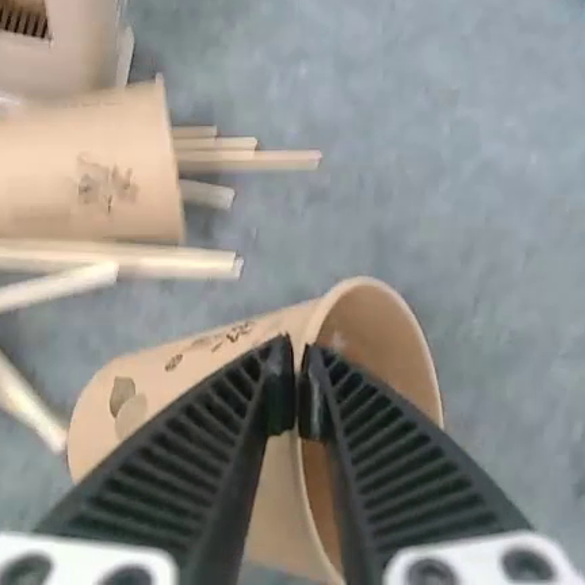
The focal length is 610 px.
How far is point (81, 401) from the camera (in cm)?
24.8
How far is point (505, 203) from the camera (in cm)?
39.9
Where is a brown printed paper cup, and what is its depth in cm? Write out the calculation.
Position in the image: (81, 168)
Edge pixels: (54, 103), (76, 238)
Apparent span = sqrt((76 - 54)^2 + (238 - 103)^2) = 137 px
True span ≈ 5.9 cm
Distance from the camera = focal length * true span / apparent span = 610 * 5.9 / 137 = 26.3 cm
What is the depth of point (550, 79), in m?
0.459
